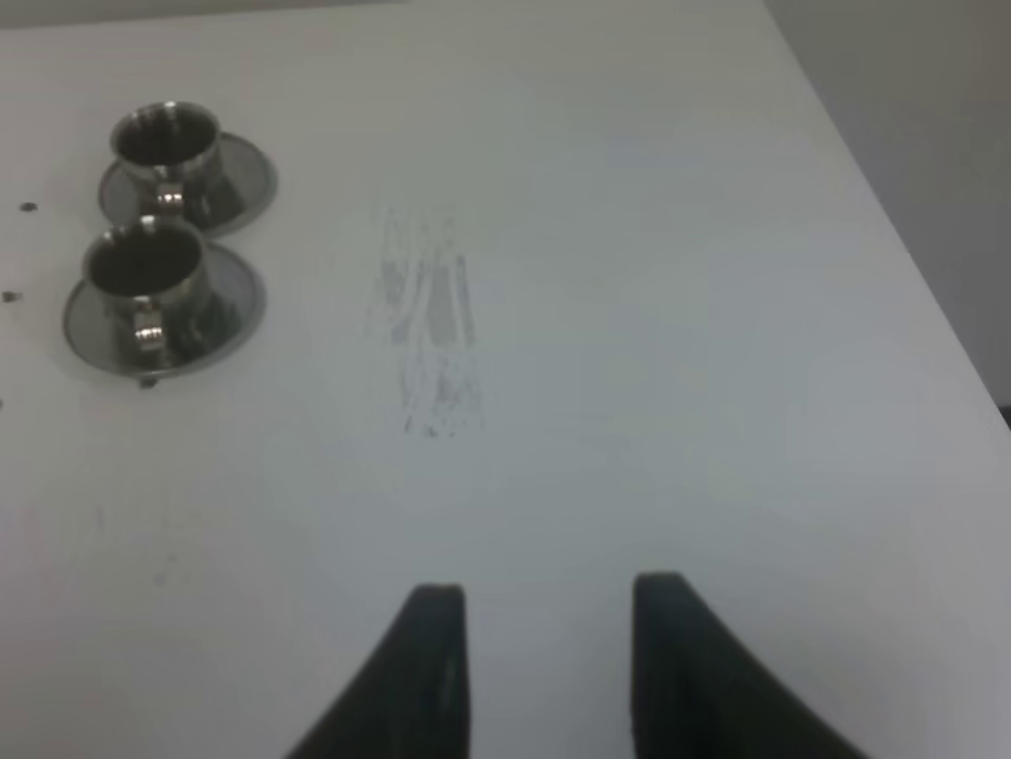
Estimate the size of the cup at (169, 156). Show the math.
Real span ≈ 5.5 cm
Opposite edges: (130, 179), (219, 128)
Span in the image = √((219 - 130)² + (179 - 128)²) = 103 px
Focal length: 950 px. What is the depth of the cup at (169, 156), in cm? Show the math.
Depth = focal length × real span / span in the image = 950 × 5.5 / 103 = 50.7 cm
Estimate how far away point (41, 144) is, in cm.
57.8
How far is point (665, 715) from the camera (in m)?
0.099
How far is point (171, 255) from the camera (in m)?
0.467
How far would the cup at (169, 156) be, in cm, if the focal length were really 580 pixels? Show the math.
Depth = focal length × real span / span in the image = 580 × 5.5 / 103 = 31.0 cm
